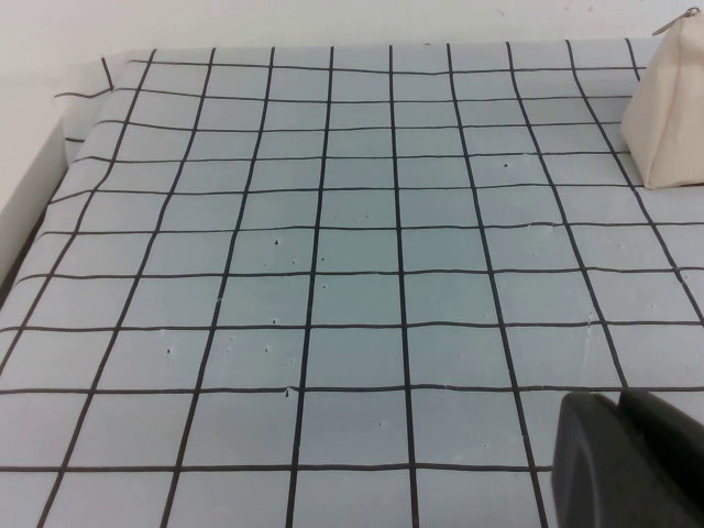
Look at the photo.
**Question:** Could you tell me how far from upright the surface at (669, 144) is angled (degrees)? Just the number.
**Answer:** 6

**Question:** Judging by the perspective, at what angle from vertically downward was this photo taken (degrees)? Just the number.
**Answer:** 49

